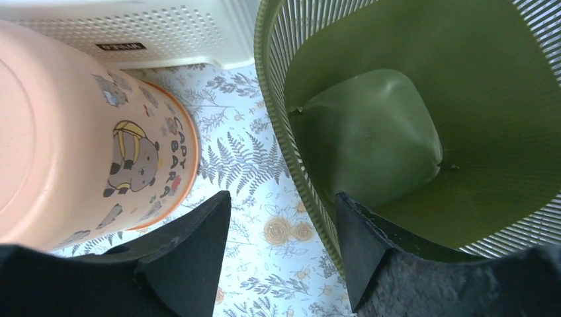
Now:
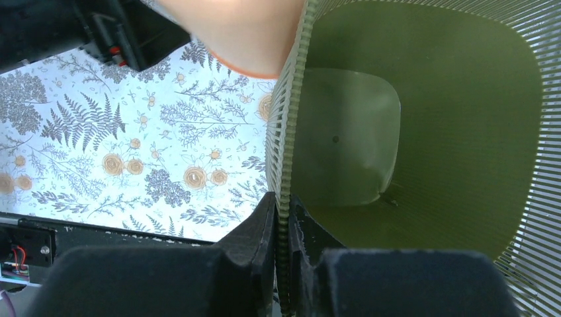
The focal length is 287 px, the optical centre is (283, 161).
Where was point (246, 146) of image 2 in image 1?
[247, 267]
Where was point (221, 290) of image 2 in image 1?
on the gripper
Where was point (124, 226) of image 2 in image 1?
out of view
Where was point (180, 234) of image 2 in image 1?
out of view
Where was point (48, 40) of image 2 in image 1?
moved
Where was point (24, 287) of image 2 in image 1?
out of view
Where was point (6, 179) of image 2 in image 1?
out of view
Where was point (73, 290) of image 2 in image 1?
on the gripper
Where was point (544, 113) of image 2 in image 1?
out of view
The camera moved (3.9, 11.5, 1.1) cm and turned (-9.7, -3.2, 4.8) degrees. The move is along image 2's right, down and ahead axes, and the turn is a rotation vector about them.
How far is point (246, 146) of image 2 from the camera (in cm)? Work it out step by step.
In image 1: (247, 267)
Lens distortion: small
With the camera's turn undone = (247, 267) rotated by (9.7, 3.2, -4.8) degrees = (271, 216)
Shift in y = 216 - 146 = 70 px
Pixels from centre = 216 - 161 = 55 px
Depth = (focal length · move down - pixels from centre · move ahead) / shift = (287 · 11.5 - 55 · 1.1) / 70 = (3300.5 - 60.5) / 70 = 3240 / 70 = 46.3 cm
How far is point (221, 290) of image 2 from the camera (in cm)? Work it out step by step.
In image 1: it moves with the camera, so can't triangulate
Depth ≈ 3.2 cm
